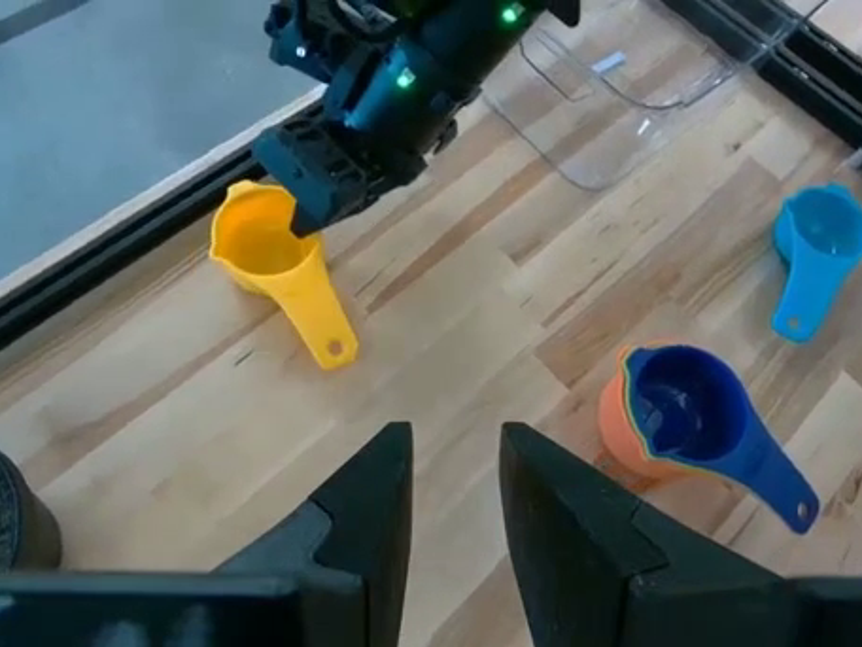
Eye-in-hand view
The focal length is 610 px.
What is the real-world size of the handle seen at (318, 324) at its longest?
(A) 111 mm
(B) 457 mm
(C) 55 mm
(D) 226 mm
(C)
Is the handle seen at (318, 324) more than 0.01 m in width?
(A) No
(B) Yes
(B)
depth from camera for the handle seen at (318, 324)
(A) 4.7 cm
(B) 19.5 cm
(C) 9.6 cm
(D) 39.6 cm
(D)
